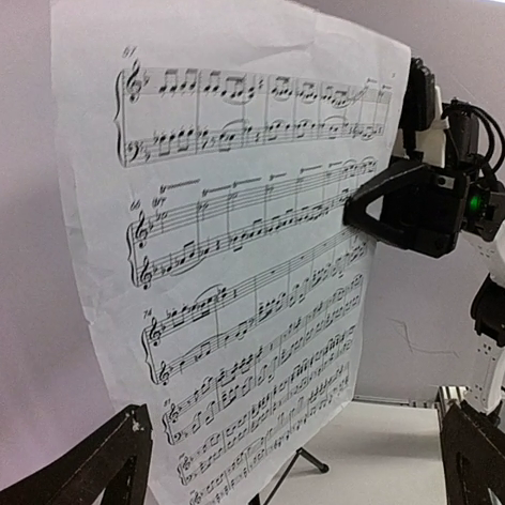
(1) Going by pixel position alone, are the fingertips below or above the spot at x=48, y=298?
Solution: Below
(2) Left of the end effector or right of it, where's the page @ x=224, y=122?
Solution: Left
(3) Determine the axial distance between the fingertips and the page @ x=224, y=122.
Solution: 7 centimeters
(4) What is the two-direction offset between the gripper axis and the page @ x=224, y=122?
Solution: 3 centimeters left, 7 centimeters up
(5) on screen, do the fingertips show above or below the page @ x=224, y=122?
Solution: Below
